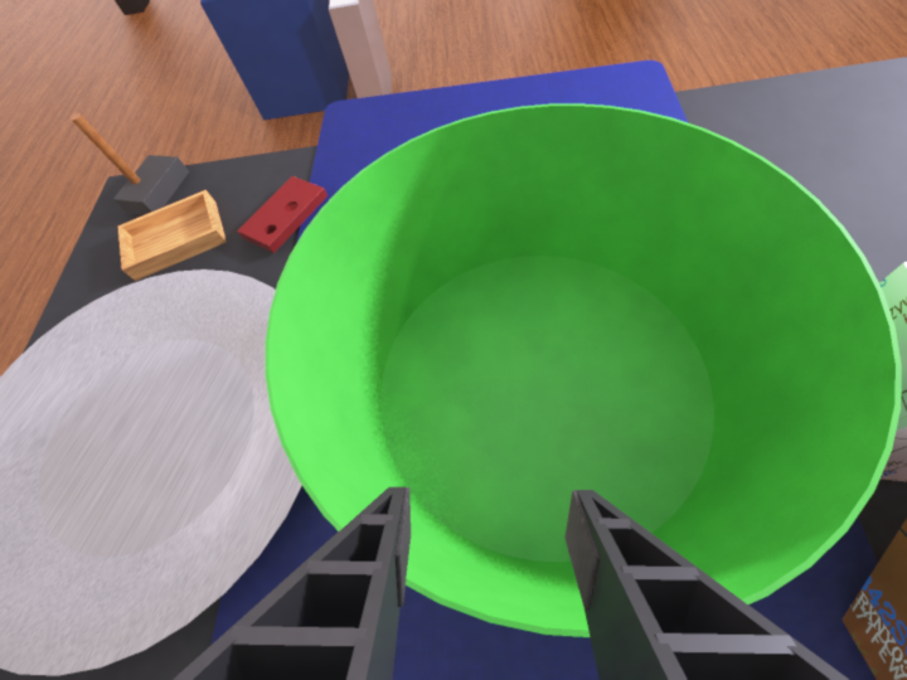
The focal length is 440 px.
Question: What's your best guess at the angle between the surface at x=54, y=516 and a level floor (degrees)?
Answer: 0 deg

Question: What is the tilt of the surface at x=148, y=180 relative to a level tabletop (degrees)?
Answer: 0 deg

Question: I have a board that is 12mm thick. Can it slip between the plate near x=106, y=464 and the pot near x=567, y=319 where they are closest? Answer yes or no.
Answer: yes

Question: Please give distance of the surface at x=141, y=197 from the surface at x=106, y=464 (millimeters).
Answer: 245mm

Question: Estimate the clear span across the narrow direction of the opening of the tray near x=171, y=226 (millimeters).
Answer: 50mm

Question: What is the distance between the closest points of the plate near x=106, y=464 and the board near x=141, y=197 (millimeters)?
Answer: 100mm

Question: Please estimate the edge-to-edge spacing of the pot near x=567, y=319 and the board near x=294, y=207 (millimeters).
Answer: 132mm

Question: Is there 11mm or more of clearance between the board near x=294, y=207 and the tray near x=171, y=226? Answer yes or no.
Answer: yes

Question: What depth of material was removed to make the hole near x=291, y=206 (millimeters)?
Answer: 3mm

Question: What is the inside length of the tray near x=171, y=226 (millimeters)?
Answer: 75mm

